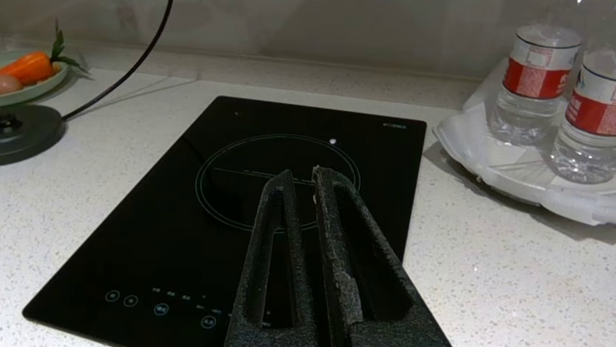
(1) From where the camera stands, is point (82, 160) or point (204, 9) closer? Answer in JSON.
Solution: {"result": "point (82, 160)"}
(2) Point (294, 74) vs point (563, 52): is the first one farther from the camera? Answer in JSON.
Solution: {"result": true}
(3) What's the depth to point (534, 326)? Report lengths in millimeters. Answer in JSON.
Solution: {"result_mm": 386}
